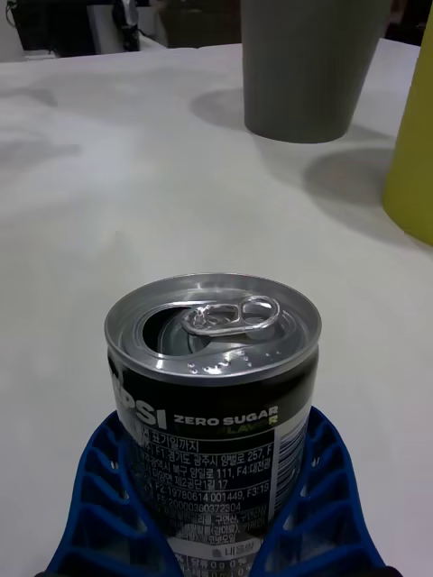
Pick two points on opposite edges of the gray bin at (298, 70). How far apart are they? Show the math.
Real span: about 15.7 cm
Edge pixels: (244, 71), (367, 71)
Span in pixels = 367 - 244 = 123 px
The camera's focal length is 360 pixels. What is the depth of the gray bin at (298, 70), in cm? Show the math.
Distance = focal length * real span / span in pixels = 360 * 15.7 / 123 = 46.0 cm
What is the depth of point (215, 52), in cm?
89.8
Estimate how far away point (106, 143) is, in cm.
47.6
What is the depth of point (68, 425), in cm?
19.1
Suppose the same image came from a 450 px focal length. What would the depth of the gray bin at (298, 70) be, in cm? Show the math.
Distance = focal length * real span / span in pixels = 450 * 15.7 / 123 = 57.4 cm
